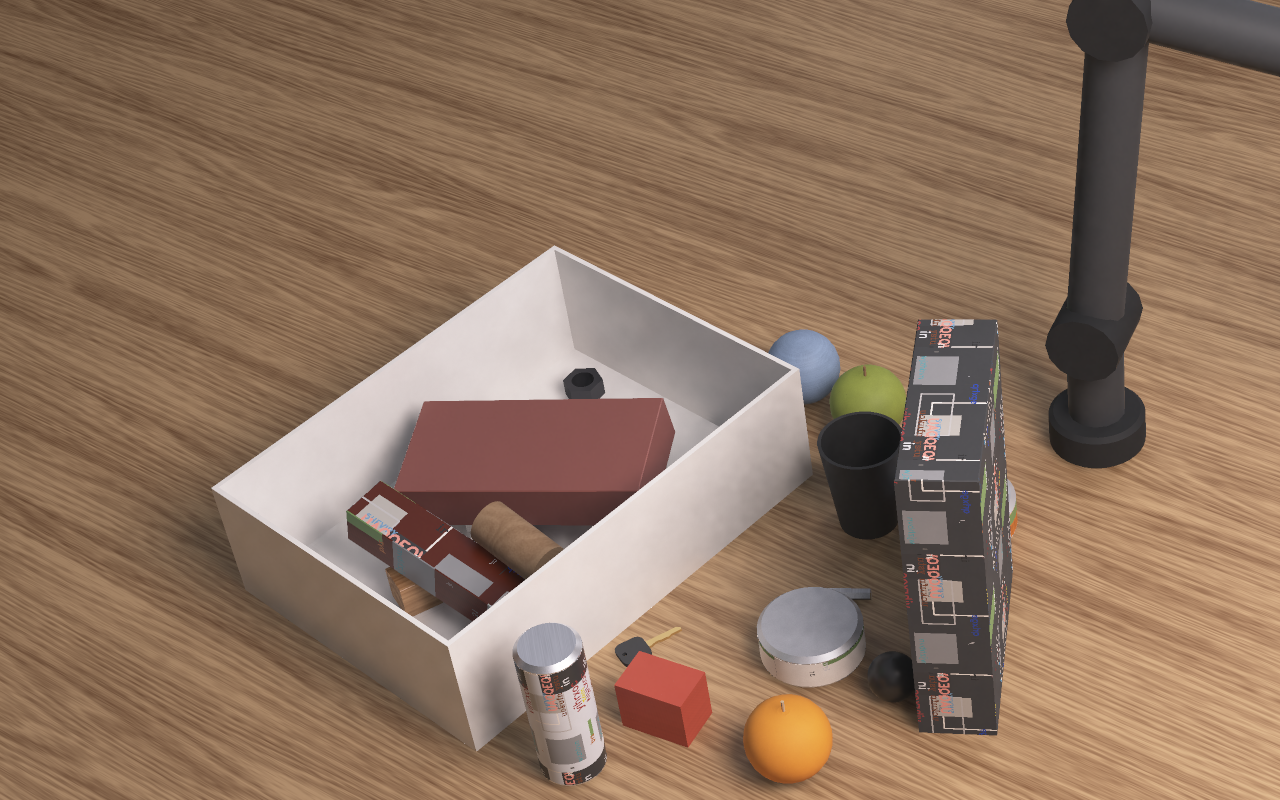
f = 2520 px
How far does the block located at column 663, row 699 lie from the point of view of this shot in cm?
Approximately 194 cm.
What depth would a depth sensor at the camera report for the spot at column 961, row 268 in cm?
Approximately 237 cm.
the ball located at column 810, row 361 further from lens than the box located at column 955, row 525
Yes.
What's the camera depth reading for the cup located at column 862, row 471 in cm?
Approximately 205 cm.
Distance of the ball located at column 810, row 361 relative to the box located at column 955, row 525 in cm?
Approximately 44 cm.
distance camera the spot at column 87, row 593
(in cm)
Approximately 219 cm.
